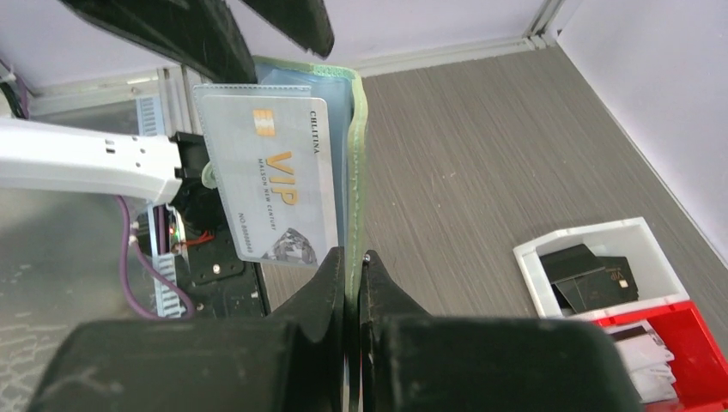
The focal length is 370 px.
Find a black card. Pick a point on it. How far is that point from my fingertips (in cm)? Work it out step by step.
Where the fingertips would meet: at (351, 255), depth: about 14.9 cm
Black card: at (572, 262), depth: about 53.3 cm
Forward = object depth - fingertip depth = 53.3 - 14.9 = 38.4 cm
Right of the fingertips: about 31.0 cm
Down from the fingertips: about 5.6 cm
Distance = sqrt(forward^2 + right^2 + down^2) = sqrt(38.4^2 + 31.0^2 + 5.6^2) = 49.7 cm
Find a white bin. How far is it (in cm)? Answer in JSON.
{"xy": [622, 238], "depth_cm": 53.9}
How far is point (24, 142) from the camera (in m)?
0.322
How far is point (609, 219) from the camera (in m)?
0.609
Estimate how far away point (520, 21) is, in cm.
82.5
